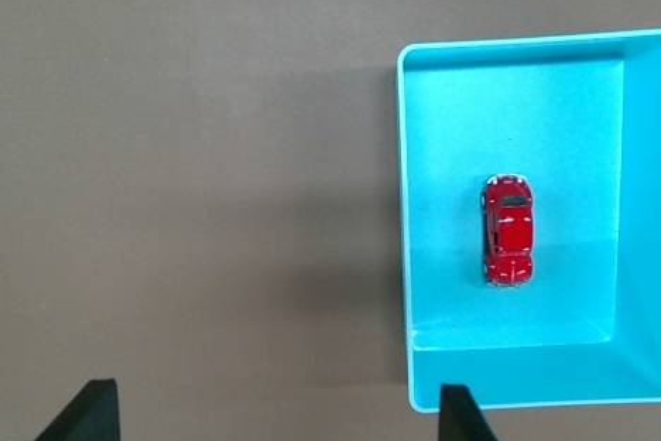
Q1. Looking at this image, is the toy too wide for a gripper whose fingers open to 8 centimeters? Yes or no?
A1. no

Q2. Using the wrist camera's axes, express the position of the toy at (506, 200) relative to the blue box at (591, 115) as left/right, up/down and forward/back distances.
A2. 9 centimeters left; 8 centimeters down; 2 centimeters back

